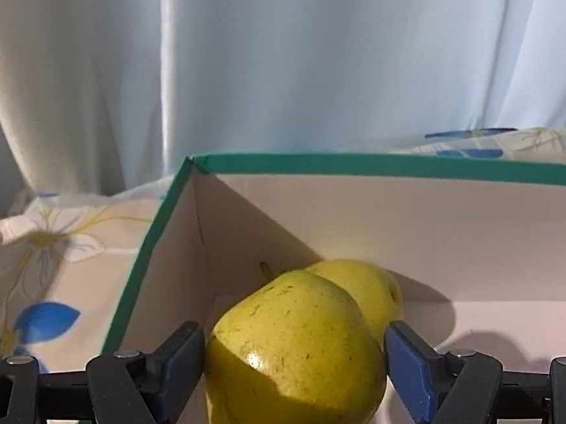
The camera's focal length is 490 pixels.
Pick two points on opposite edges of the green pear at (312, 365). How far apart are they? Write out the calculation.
True span ≈ 5.0 cm
Edge pixels: (204, 369), (383, 364)
Span in pixels = √((383 − 204)² + (369 − 364)²) = 179 px
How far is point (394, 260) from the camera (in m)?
0.276
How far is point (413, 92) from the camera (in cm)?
44.6
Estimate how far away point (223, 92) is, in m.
0.385
